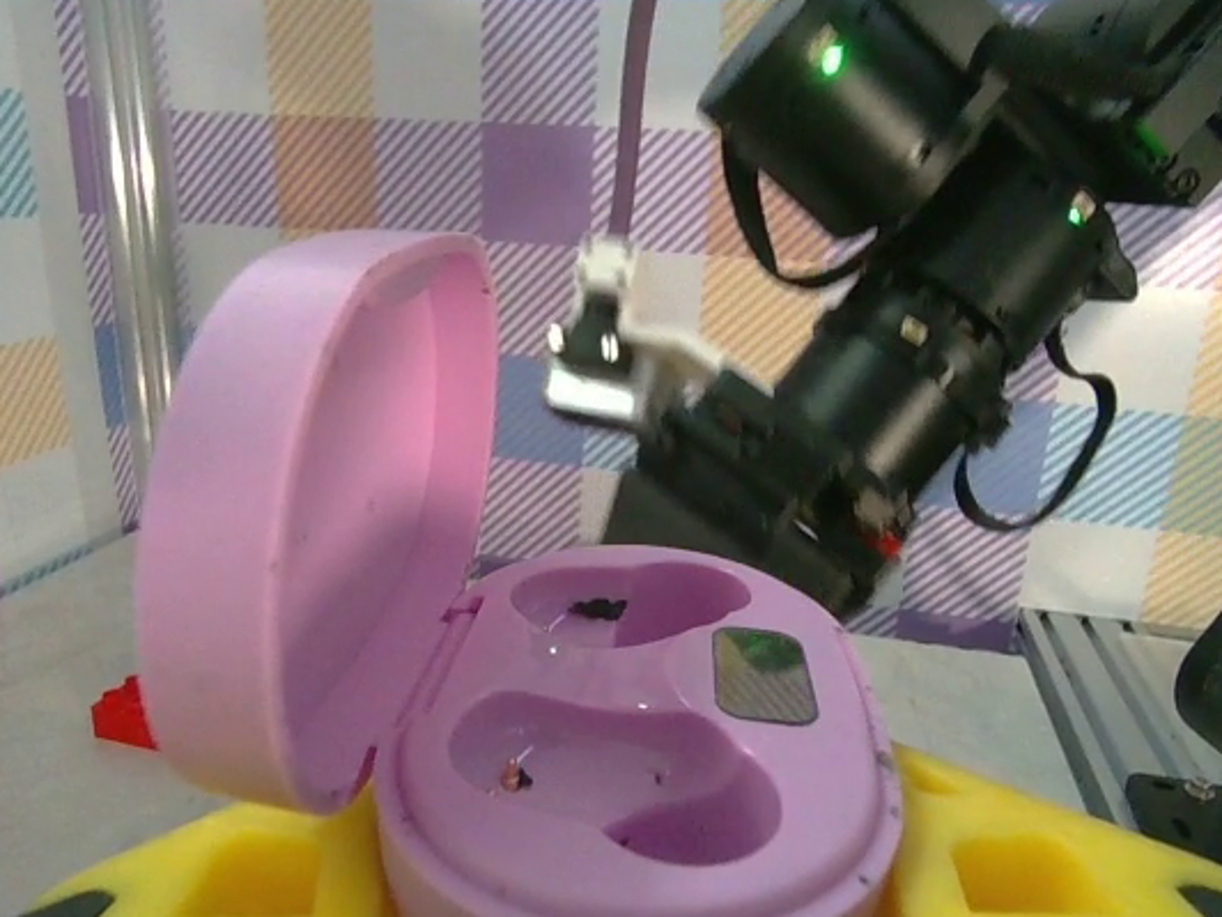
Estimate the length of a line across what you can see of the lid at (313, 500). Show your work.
Physical size ≈ 4.1 cm
Edges: (269, 802), (353, 233)
Size in the image = √((353 − 269)² + (802 − 233)²) = 575 px
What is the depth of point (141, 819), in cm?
42.7
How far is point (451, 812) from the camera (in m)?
0.06
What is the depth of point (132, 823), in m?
0.42
